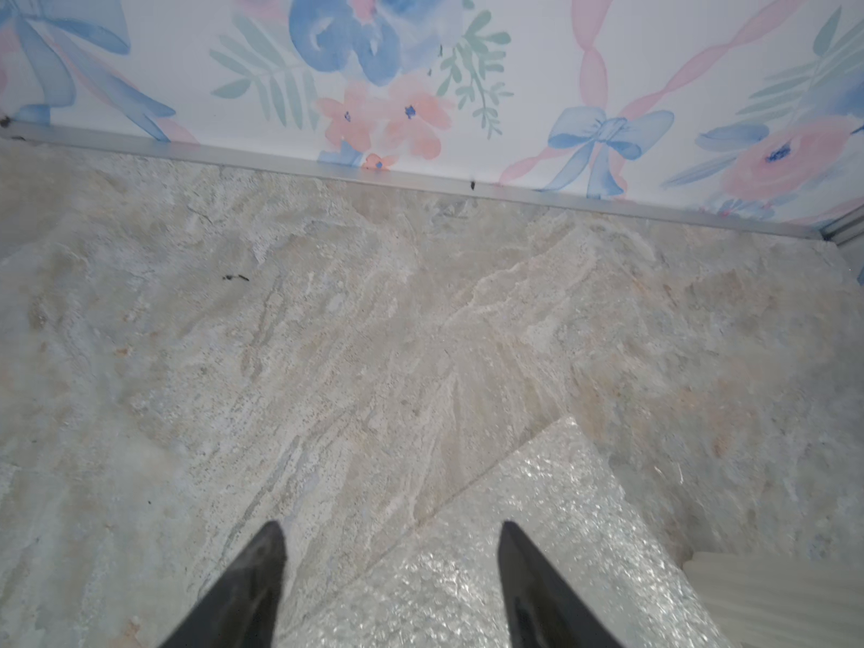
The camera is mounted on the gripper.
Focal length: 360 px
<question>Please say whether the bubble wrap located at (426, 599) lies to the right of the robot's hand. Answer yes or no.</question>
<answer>yes</answer>
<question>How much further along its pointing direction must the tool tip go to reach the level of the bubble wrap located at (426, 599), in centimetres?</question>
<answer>roughly 9.4 cm</answer>
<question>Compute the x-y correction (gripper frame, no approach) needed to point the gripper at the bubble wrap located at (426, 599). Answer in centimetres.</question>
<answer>right: 2.6 cm, down: 20.4 cm</answer>
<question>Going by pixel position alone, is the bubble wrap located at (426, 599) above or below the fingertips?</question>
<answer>below</answer>
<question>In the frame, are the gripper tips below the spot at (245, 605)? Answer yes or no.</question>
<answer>no</answer>
